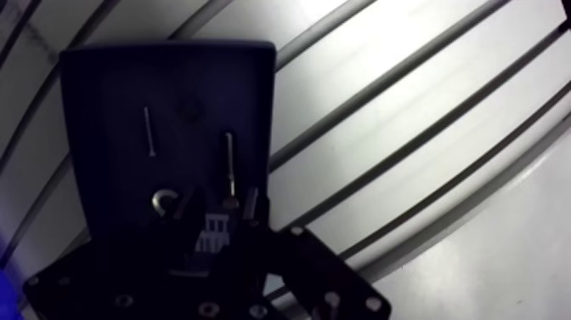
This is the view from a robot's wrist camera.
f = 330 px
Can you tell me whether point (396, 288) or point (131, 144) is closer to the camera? point (131, 144)
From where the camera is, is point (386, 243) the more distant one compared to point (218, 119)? Yes
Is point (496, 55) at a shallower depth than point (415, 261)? Yes
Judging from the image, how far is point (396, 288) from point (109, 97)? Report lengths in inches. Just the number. 10.4
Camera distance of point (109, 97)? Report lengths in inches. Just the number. 7.2
